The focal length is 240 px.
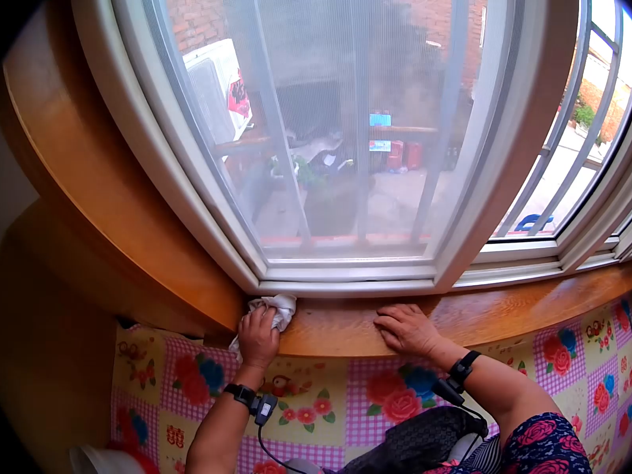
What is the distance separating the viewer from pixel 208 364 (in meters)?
0.633

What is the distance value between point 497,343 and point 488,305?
0.234 m

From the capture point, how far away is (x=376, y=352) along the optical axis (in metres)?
0.455

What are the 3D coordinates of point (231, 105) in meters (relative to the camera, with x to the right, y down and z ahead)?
(-0.423, -0.642, 1.013)

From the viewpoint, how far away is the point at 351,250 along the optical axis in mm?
625

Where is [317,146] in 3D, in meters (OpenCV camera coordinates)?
(0.004, -0.994, 2.561)

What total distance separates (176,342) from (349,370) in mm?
556

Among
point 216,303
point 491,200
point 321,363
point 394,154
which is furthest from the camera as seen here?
point 394,154

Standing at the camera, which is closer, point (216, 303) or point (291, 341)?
point (216, 303)

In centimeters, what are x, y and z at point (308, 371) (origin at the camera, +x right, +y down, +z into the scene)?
(-2.4, 36.6, 59.2)

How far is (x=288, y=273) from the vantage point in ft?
1.622

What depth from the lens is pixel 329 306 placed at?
513mm

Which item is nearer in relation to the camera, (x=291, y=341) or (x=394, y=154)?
(x=291, y=341)

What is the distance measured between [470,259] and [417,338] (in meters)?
0.178

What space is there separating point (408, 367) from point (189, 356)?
0.674 metres

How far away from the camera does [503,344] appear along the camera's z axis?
528 mm

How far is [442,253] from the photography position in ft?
1.363

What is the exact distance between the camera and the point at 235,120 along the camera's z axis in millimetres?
1076

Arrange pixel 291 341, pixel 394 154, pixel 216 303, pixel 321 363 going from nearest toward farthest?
pixel 216 303 → pixel 291 341 → pixel 321 363 → pixel 394 154

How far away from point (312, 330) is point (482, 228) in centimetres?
38.2

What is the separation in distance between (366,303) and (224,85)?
3.650 ft

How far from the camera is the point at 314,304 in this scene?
1.713ft
